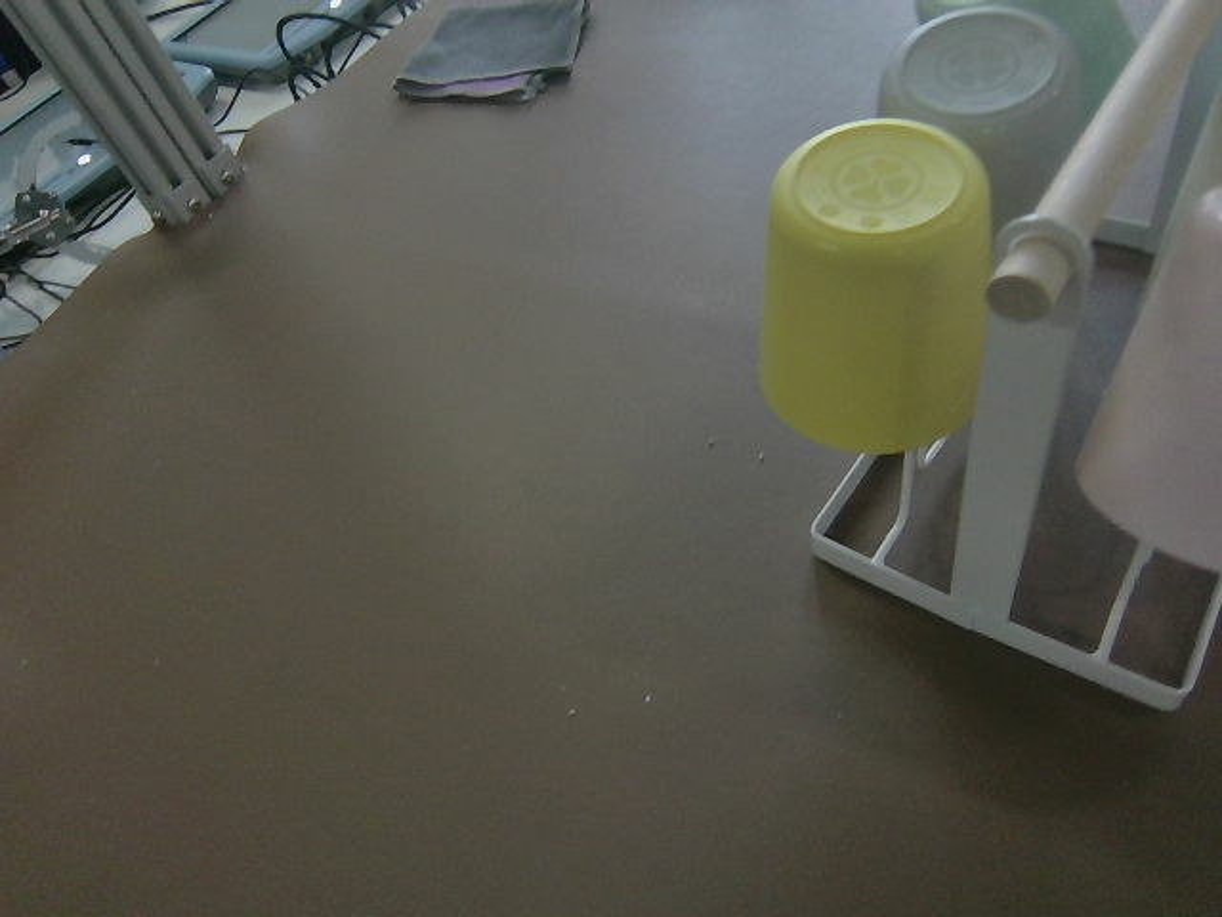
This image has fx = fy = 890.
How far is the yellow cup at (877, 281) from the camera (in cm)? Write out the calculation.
Real size ≈ 9.1 cm
Edge pixels: (865, 453), (889, 119)
Apparent size = √((889 - 865)² + (453 - 119)²) = 335 px
Distance = focal length · real size / apparent size = 890 · 9.1 / 335 = 24.2 cm
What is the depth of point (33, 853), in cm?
34.1
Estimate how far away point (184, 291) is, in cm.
55.7
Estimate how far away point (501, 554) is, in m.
0.38
